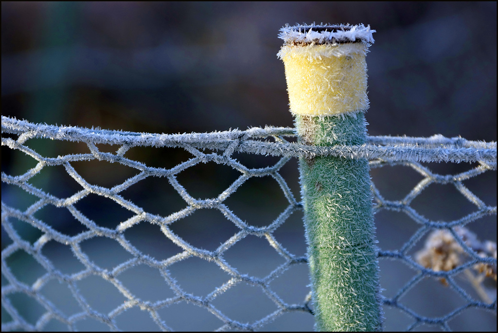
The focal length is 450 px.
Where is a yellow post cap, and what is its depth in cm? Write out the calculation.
Pixel: (326, 68)
Endpoints: (321, 25), (331, 115)
Apparent span = sqrt((331 - 321)**2 + (115 - 25)**2) = 91 px
Physical span ~ 4.5 cm
Depth = focal length * physical span / apparent span = 450 * 4.5 / 91 = 22.3 cm
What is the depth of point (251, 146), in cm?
24.2
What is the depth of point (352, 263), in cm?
23.5
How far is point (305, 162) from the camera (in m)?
0.240
